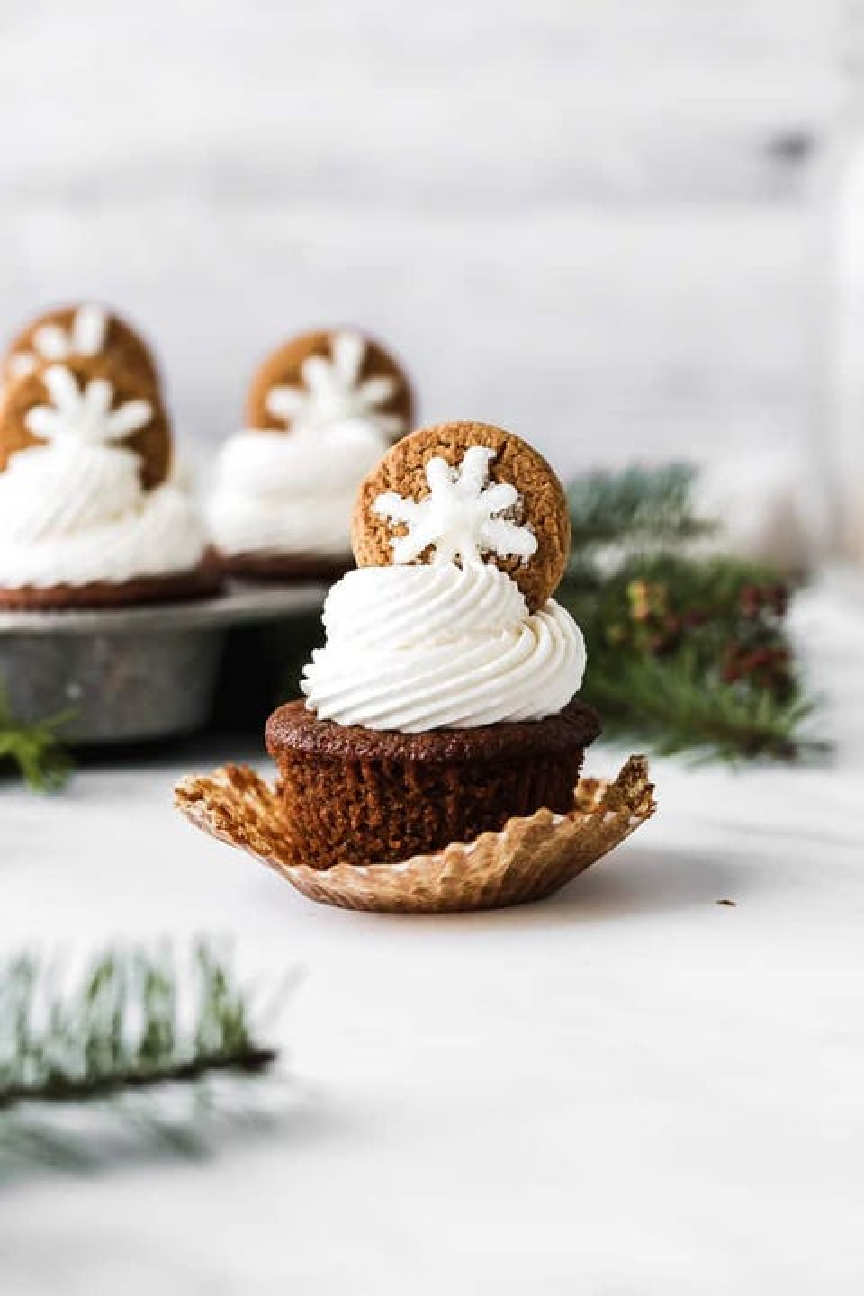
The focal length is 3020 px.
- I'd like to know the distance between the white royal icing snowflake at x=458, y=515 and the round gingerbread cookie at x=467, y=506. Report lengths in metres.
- roughly 0.003 m
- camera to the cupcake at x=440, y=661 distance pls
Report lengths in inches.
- roughly 24.7 in
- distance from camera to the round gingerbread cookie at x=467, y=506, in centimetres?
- roughly 64.2 cm
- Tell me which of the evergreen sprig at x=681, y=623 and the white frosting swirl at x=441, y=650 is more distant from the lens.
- the evergreen sprig
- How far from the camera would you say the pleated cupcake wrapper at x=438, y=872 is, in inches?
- roughly 24.2 in
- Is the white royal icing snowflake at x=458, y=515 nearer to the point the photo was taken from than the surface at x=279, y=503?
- yes
